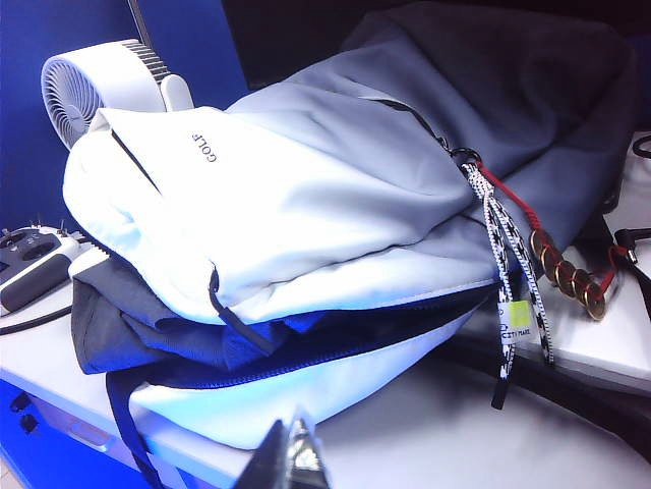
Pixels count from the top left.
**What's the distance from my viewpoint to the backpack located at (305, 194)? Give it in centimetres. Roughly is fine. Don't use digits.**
Thirty-one centimetres

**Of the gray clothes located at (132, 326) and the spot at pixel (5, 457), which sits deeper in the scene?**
The spot at pixel (5, 457)

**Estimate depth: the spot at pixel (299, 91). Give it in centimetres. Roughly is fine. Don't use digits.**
Forty-three centimetres

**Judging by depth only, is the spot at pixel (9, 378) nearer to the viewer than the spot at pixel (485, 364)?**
Nope

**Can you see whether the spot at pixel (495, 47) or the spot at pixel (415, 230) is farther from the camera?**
The spot at pixel (495, 47)

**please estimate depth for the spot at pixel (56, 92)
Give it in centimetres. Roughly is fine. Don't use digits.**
Seventy-seven centimetres

